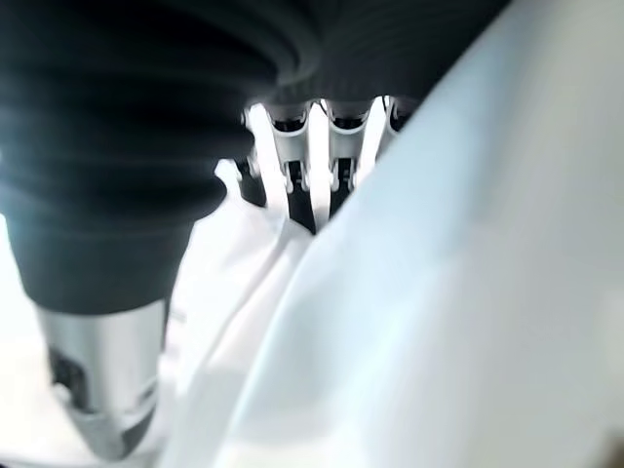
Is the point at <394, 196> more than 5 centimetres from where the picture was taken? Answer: yes
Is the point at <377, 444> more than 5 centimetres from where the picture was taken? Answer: yes
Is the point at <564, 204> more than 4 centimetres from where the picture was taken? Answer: yes
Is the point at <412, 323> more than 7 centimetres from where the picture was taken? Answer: yes
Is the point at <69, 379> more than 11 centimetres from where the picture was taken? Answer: no
